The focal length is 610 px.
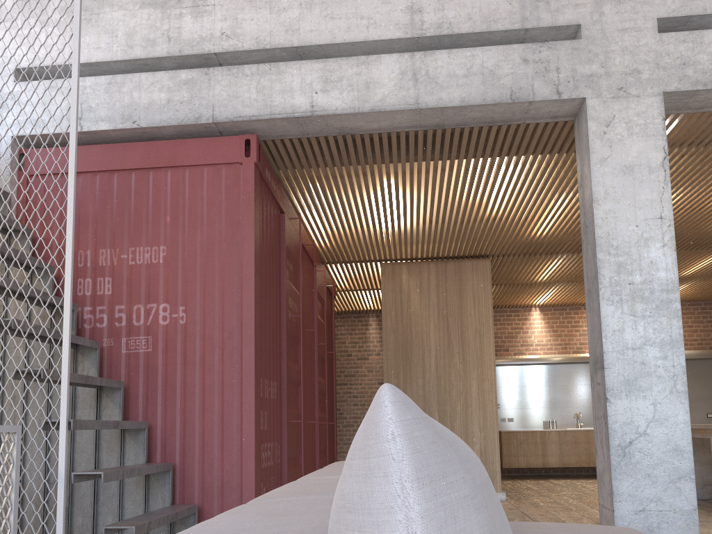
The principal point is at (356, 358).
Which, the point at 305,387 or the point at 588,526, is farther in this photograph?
the point at 305,387

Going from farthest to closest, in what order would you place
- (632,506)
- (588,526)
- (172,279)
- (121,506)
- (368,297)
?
(368,297) > (172,279) > (121,506) > (632,506) > (588,526)

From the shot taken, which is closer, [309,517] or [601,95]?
[309,517]

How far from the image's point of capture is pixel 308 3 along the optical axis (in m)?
4.61

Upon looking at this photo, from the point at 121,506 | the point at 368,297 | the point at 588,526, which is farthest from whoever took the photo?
the point at 368,297

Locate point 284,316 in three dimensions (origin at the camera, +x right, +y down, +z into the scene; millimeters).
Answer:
(-655, -390, 5546)

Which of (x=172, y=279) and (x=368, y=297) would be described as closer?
(x=172, y=279)

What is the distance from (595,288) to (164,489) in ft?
10.9

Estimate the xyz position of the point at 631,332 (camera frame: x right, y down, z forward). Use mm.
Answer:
(1861, -177, 4115)

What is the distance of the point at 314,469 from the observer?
23.5ft

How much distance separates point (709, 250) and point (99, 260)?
776 cm

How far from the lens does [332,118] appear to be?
455 centimetres

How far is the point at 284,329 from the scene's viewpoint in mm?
5533

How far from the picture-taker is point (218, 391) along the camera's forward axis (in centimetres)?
446

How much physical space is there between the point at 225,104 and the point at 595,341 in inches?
127

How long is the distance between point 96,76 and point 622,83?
12.8 feet

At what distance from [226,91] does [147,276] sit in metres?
1.51

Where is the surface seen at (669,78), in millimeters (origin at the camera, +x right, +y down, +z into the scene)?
(2206, -1972, 4285)

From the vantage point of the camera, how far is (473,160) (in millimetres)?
5881

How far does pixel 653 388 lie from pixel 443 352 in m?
4.15

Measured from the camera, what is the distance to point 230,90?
4.59 m

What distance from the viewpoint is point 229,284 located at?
4.54 m

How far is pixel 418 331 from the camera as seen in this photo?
8.18m
